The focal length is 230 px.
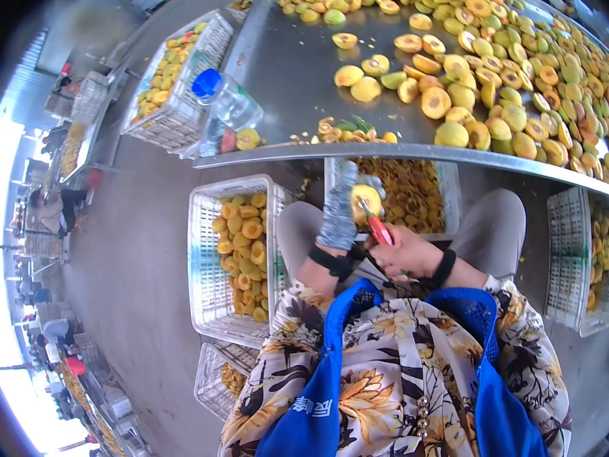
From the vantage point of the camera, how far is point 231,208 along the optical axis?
85.2 cm

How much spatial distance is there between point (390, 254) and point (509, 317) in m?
0.209

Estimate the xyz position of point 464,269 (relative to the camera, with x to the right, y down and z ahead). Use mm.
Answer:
(226, 57, 271)

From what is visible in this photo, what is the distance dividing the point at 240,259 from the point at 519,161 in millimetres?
864

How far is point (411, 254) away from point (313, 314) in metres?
0.171

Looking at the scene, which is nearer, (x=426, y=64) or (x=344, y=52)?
(x=426, y=64)

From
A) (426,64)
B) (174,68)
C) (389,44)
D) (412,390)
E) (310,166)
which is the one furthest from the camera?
(310,166)

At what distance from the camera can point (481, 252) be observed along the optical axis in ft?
1.178

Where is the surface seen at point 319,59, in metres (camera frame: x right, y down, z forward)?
(0.032, -0.468, 0.523)

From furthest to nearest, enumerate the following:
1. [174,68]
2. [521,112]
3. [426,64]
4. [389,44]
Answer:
[174,68]
[389,44]
[426,64]
[521,112]

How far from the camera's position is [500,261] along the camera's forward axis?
1.085 ft

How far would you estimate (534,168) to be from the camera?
0.932ft

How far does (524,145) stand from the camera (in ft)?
0.956

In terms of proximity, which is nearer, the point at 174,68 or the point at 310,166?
the point at 174,68

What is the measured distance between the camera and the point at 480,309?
236 mm

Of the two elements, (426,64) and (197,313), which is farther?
(197,313)

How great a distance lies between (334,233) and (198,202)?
648 millimetres

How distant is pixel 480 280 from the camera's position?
25.5cm

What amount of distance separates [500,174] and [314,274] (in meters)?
0.869

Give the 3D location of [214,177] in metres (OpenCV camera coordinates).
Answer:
(-0.455, -0.256, 1.102)

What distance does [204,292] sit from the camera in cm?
80.0

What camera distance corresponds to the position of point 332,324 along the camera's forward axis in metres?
0.248

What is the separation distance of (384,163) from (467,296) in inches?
23.27
